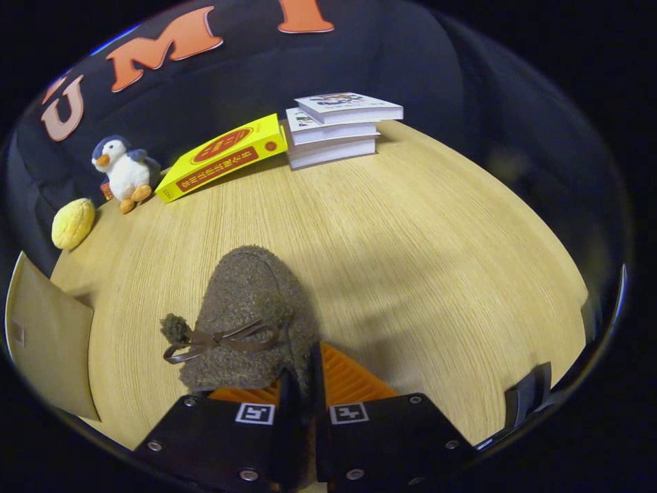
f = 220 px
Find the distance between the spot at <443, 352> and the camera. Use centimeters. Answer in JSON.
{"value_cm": 14.5}
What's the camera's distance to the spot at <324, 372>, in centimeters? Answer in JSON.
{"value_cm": 10.4}
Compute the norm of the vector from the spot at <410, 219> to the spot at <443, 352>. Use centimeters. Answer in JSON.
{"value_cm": 16.7}
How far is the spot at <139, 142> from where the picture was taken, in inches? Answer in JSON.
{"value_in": 17.1}
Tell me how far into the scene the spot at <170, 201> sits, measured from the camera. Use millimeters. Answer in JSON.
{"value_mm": 344}
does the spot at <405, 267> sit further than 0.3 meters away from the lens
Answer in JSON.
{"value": false}
